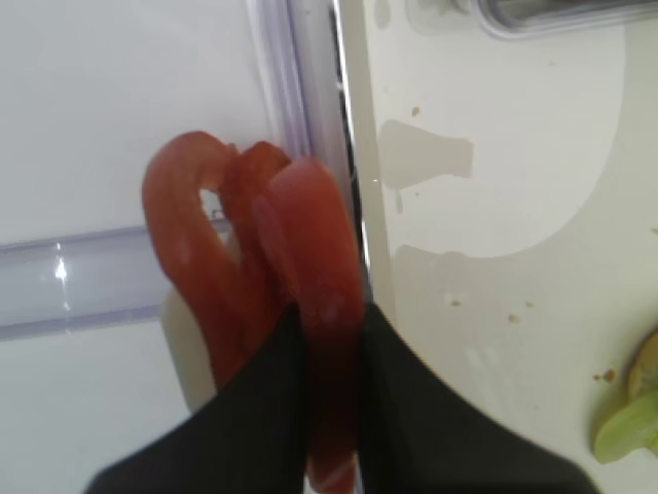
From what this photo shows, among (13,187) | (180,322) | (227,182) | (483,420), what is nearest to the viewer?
(483,420)

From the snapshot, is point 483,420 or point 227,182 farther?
point 227,182

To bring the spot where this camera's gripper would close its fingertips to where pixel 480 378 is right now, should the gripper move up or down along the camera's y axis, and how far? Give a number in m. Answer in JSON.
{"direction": "down", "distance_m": 0.031}

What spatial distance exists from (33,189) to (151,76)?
0.182 feet

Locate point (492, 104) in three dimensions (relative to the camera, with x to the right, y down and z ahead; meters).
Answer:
(0.050, -0.036, 0.156)

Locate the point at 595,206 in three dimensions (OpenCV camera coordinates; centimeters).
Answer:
(8.8, -0.5, 16.8)

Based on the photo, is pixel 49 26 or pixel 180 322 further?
pixel 49 26

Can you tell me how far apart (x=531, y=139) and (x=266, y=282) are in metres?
0.095

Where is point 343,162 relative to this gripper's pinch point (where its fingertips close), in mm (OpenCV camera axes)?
(3, -48, 41)

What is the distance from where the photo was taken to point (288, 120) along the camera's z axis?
158mm

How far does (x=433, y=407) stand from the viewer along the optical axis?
0.073 m

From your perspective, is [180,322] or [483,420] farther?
[180,322]

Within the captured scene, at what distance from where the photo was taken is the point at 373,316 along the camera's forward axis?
108 mm

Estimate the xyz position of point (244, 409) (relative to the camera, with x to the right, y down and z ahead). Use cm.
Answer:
(-1.2, 2.7, 7.3)

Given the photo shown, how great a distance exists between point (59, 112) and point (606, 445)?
22.5 centimetres

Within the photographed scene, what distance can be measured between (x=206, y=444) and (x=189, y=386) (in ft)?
0.206

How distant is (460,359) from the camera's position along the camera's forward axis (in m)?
0.189

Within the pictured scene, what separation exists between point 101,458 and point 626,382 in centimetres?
20.8

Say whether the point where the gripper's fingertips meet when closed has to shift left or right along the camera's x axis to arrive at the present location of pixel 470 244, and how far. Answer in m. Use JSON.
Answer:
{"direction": "right", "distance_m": 0.047}

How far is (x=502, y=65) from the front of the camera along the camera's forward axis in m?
0.152

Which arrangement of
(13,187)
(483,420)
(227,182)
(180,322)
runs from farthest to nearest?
1. (13,187)
2. (227,182)
3. (180,322)
4. (483,420)

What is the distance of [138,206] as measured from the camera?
16.7 centimetres

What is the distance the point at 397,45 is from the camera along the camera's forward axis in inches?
5.88

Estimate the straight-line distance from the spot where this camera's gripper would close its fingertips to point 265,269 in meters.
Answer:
0.025

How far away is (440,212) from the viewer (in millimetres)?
168

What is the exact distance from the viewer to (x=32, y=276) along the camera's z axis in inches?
6.94
